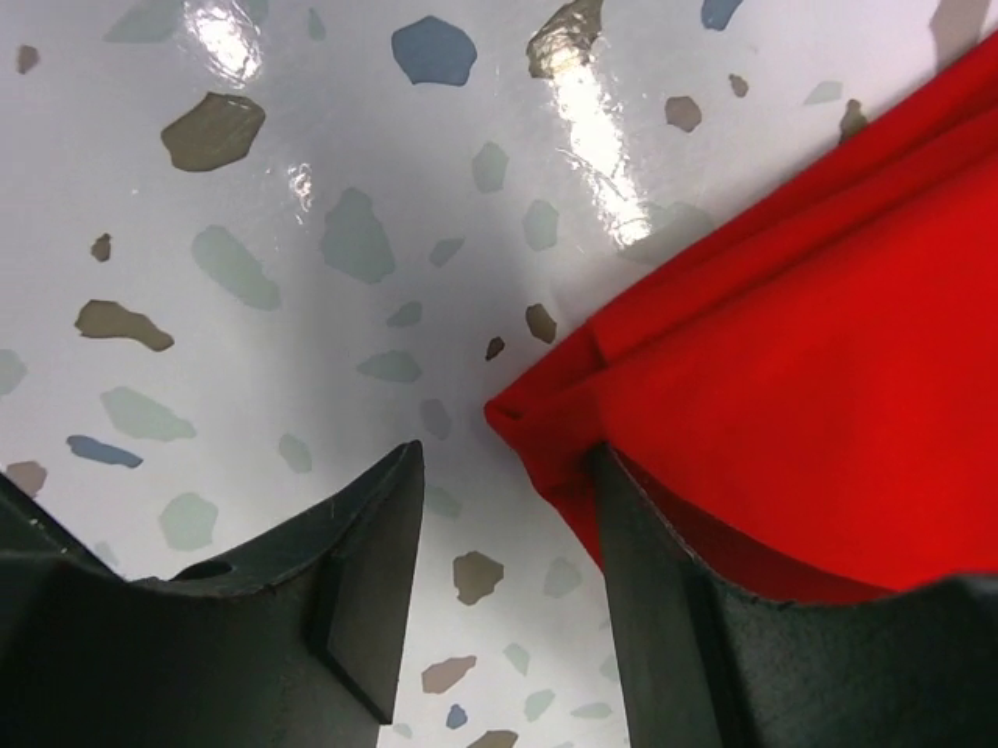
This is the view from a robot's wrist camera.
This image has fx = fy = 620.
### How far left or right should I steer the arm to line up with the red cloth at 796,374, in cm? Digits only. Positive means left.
-7

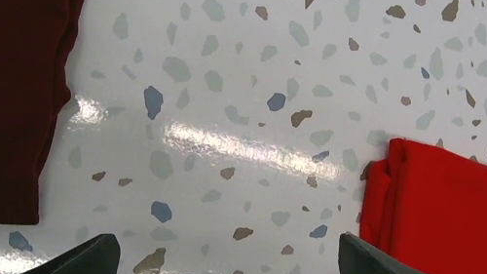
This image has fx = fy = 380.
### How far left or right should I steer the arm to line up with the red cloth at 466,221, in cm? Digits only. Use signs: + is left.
-19

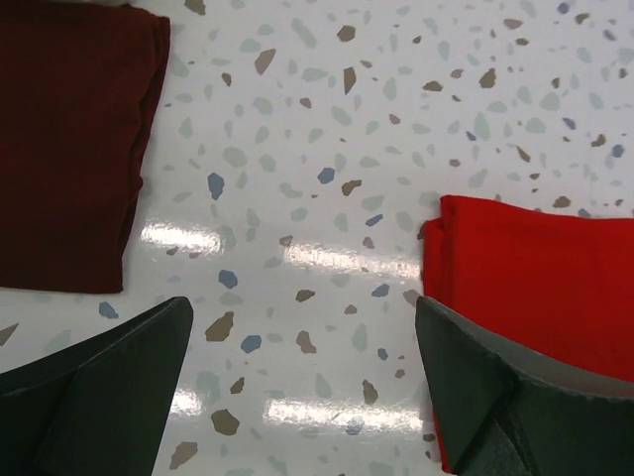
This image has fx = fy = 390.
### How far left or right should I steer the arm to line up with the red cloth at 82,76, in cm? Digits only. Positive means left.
+16

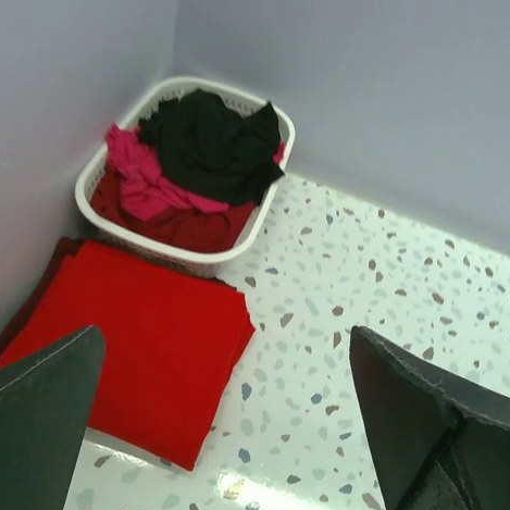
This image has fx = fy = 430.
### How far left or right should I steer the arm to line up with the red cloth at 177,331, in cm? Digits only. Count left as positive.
+7

